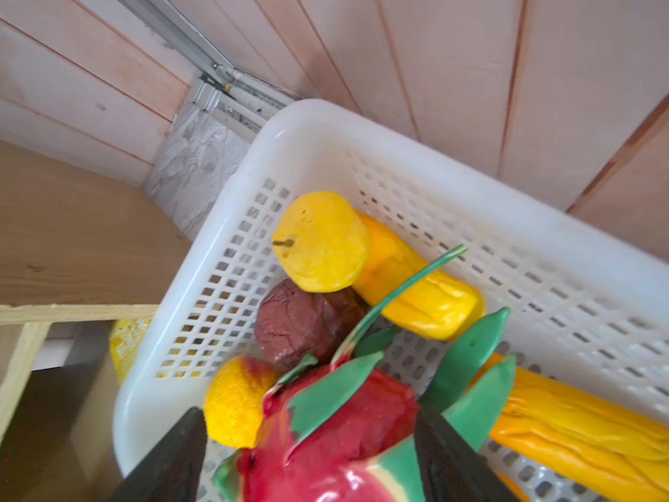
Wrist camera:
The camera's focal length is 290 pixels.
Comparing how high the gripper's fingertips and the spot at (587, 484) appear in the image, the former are higher.
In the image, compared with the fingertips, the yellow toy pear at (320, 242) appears higher.
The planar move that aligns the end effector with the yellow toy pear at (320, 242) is 0.8 centimetres right and 2.3 centimetres up.
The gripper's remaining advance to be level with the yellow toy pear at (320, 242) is 8.0 centimetres.
